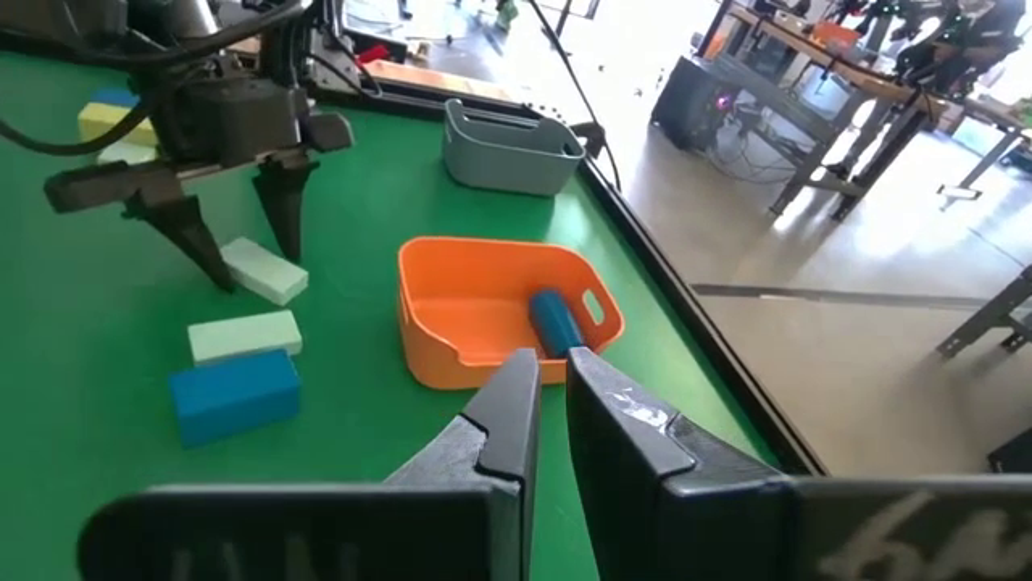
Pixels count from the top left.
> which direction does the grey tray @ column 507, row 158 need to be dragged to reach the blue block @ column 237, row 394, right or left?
Left.
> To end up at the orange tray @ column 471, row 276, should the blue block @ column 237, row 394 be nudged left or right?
Right.
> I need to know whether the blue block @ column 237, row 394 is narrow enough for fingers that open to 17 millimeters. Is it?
No.
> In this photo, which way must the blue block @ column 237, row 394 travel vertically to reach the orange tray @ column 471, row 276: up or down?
Up.
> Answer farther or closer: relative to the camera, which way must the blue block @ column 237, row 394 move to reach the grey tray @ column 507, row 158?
Farther.
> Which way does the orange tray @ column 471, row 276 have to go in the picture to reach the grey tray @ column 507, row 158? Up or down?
Up.
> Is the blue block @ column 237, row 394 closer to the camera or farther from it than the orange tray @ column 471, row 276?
Closer.
